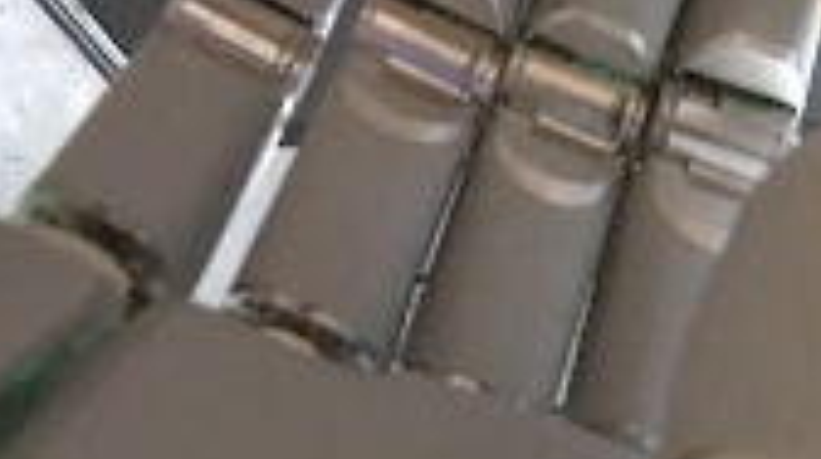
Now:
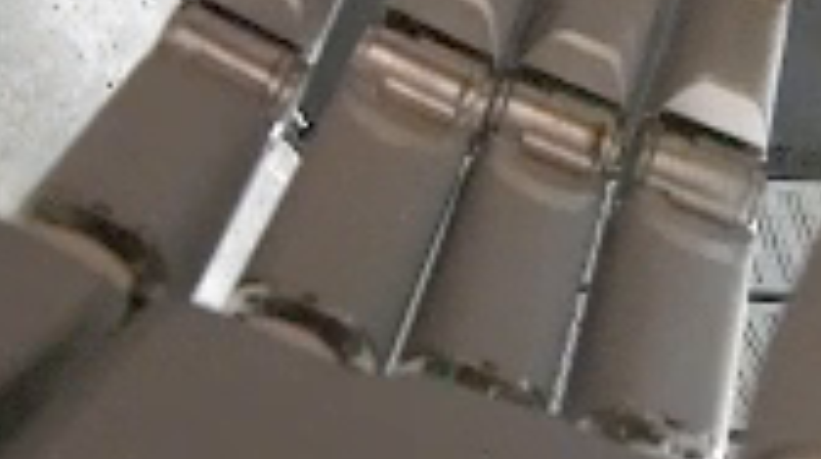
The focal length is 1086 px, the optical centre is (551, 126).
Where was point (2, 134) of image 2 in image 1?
out of view
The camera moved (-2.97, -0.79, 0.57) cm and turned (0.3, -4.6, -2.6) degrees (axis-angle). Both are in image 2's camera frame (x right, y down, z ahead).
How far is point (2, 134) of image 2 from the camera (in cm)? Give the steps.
Match in image 1: out of view, so can't triangulate
Estimated depth ≈ 78.9 cm
